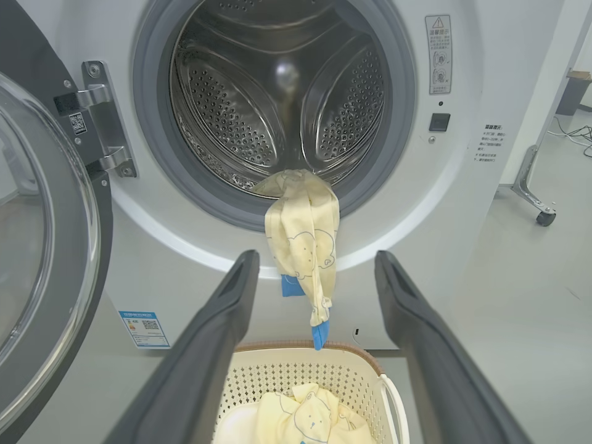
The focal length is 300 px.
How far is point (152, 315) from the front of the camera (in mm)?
555

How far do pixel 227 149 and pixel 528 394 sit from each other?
70.4cm

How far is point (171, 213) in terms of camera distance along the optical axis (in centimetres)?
44.1

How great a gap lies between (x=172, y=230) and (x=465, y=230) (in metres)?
0.431

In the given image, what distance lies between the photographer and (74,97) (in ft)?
1.007

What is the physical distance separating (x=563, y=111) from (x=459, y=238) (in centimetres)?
236.9

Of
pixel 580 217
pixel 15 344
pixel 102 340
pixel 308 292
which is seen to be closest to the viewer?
pixel 15 344

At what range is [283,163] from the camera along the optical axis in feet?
1.584

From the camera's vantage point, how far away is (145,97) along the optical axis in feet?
1.127

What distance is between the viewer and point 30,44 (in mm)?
253

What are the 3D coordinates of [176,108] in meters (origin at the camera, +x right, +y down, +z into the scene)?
(-0.154, -0.148, 0.396)

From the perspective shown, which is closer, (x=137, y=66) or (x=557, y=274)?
(x=137, y=66)

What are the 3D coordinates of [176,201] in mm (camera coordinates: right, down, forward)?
(-166, -28, 430)

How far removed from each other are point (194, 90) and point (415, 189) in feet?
1.092

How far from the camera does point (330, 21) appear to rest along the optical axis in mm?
335

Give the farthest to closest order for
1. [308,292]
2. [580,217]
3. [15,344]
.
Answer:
1. [580,217]
2. [308,292]
3. [15,344]

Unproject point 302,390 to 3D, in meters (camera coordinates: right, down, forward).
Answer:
(0.012, 0.290, 0.526)

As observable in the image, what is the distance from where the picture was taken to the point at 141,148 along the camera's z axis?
382mm

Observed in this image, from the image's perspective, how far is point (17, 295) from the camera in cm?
29.5

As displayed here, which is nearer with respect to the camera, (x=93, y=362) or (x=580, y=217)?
(x=93, y=362)

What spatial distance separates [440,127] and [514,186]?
1.065 metres

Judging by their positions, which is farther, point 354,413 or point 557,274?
point 557,274

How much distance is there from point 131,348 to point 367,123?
641 millimetres
